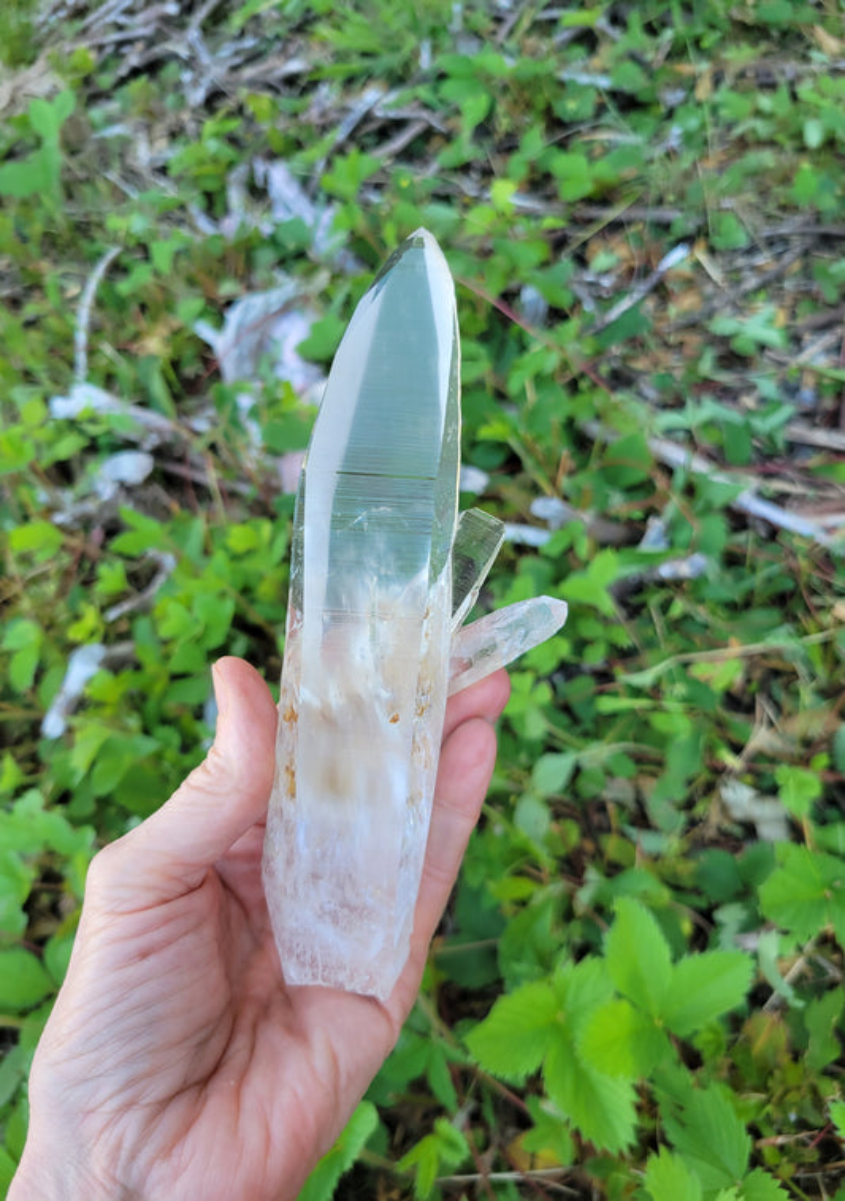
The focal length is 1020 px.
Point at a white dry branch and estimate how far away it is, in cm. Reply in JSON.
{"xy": [712, 472], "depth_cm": 65.8}
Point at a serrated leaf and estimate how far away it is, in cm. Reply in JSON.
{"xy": [590, 1097], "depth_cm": 40.4}
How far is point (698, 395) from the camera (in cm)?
70.6
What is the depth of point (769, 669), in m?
0.614
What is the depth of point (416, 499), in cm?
43.5
